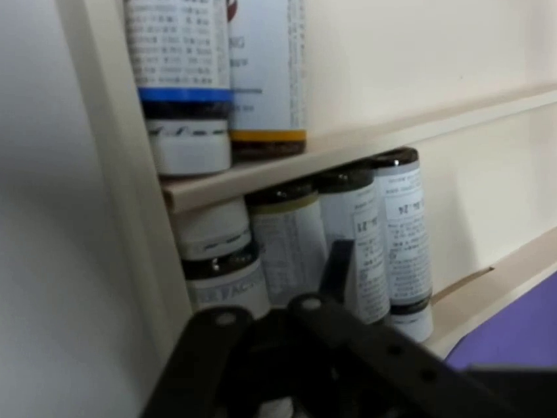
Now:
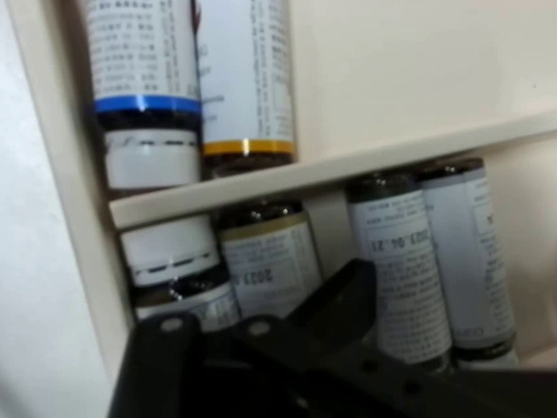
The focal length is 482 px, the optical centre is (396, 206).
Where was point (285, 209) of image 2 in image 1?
moved
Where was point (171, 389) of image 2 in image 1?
on the gripper
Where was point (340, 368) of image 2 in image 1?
on the gripper
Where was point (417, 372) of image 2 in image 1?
on the gripper
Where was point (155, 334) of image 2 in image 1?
on the gripper
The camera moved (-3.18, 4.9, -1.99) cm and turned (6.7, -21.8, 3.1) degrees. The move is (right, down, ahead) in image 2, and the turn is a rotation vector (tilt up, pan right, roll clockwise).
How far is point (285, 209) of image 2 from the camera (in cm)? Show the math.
Match in image 1: it moved, so can't triangulate
Depth ~ 13.8 cm
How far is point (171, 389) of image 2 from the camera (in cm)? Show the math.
Match in image 1: it moves with the camera, so can't triangulate
Depth ~ 8.6 cm
